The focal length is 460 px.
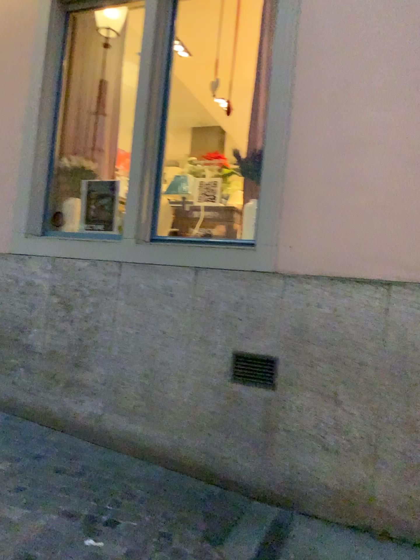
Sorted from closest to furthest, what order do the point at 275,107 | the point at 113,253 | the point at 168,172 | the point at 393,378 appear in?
the point at 393,378, the point at 275,107, the point at 113,253, the point at 168,172

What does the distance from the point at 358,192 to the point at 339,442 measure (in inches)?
58.7

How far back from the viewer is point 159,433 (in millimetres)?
3145

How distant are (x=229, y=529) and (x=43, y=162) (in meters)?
3.11

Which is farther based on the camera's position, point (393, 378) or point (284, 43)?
point (284, 43)

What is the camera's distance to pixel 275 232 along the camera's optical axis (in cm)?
299

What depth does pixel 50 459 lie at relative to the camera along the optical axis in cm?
294

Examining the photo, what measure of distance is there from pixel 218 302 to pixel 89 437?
1381mm

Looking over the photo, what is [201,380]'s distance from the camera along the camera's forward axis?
10.1 ft

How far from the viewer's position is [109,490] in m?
2.67

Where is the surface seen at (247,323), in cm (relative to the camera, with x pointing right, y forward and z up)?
(25, 299, -32)

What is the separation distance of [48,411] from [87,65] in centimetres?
306

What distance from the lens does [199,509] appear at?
8.56ft

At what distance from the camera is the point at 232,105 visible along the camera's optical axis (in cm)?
380

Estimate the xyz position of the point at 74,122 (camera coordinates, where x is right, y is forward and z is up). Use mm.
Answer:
(-1227, 4207, 1378)

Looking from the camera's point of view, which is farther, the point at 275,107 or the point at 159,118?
the point at 159,118

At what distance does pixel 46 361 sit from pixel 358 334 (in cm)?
232

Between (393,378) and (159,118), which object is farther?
(159,118)

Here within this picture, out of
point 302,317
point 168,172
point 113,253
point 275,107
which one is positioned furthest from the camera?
point 168,172

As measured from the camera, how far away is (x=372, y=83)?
283cm

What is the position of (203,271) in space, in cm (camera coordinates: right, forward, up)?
(-4, 314, 2)

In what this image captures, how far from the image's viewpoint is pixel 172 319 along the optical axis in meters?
3.19

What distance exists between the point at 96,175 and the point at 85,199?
1.46ft
